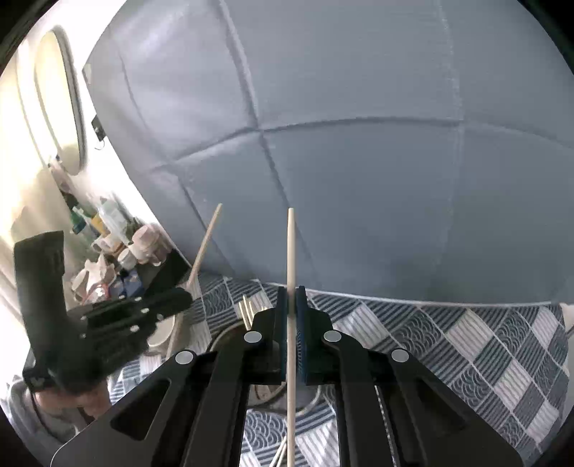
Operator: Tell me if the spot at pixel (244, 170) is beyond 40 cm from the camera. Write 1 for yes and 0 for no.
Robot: 0
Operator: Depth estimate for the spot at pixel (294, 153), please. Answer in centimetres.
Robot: approximately 22.9 cm
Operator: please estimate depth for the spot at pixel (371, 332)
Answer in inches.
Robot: approximately 13.2 in
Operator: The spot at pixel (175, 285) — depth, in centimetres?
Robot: approximately 56.2 cm
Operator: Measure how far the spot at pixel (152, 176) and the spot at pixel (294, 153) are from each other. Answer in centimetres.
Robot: approximately 30.5 cm
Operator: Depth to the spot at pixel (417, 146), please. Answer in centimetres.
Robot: approximately 16.9 cm
